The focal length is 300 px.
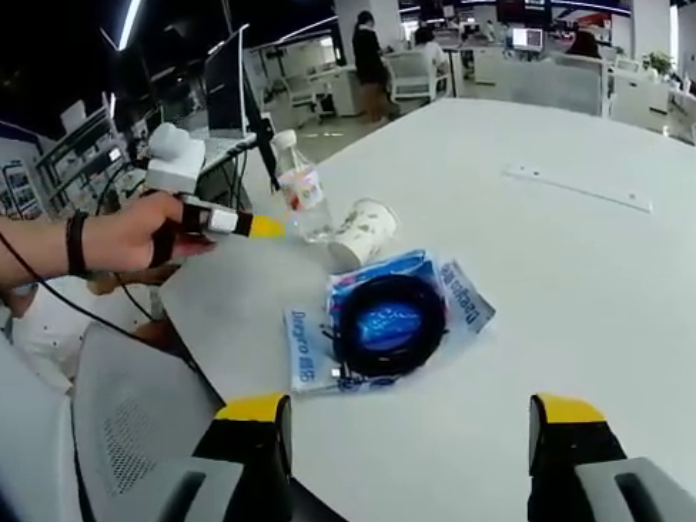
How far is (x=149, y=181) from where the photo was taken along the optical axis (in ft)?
0.877

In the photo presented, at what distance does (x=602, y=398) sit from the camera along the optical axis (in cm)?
17.3

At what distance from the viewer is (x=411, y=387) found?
0.833ft

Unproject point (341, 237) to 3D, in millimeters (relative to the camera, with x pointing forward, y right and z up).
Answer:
(370, -8, 29)

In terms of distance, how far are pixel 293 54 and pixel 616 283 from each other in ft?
19.866

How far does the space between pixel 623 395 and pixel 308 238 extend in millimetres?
460

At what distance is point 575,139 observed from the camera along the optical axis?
55.1 centimetres

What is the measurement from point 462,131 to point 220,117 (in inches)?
25.03

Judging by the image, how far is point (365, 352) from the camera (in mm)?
275

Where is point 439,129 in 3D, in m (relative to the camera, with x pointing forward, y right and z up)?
(0.750, 0.244, 0.370)

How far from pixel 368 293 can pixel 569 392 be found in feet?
0.745

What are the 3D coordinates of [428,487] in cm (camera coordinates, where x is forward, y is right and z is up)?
(18.0, 5.4, -17.8)

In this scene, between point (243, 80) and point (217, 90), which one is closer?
point (243, 80)

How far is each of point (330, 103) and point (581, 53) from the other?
11.274 ft

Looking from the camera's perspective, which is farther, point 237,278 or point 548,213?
point 237,278

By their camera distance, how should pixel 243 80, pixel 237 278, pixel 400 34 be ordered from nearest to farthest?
pixel 237 278
pixel 243 80
pixel 400 34

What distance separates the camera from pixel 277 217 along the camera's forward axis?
57.7 cm

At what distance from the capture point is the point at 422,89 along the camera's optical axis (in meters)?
2.506

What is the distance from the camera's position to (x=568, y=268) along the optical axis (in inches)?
11.48

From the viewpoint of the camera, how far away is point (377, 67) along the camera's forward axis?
303.2 cm

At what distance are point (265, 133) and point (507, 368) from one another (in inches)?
28.95

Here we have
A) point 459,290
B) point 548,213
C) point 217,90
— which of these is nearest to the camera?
point 459,290

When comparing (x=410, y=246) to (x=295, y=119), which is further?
(x=295, y=119)
